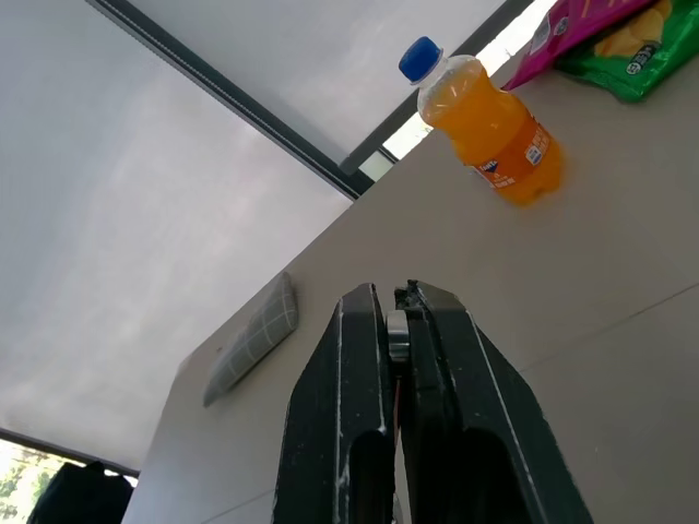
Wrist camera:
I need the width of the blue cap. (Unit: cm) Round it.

Approximately 3 cm

